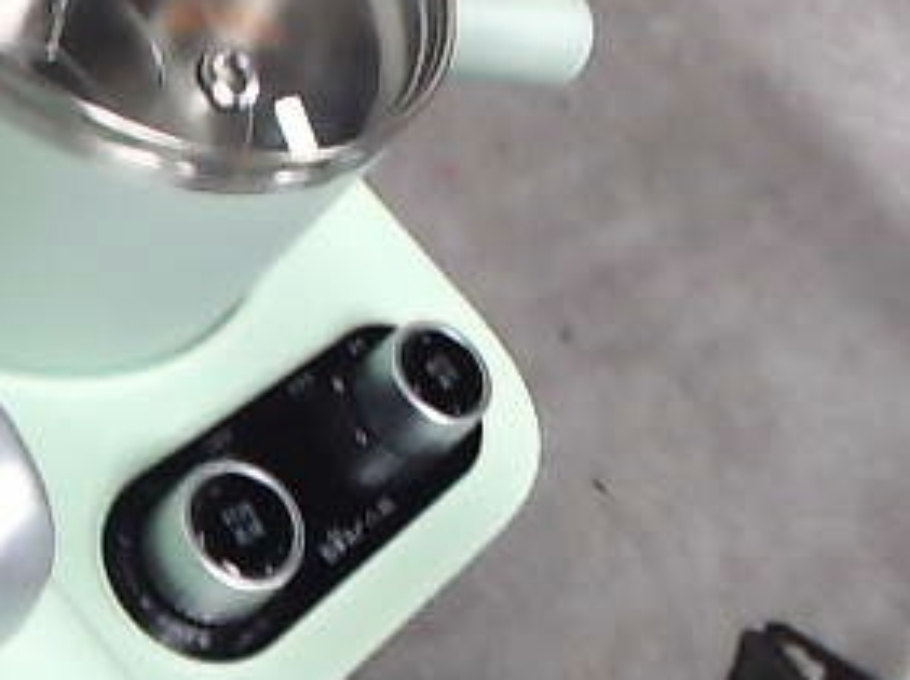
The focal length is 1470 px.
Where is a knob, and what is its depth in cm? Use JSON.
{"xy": [228, 526], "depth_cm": 33.0}
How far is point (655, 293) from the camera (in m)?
0.581
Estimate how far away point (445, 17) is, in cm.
34.2
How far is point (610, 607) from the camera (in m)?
0.480
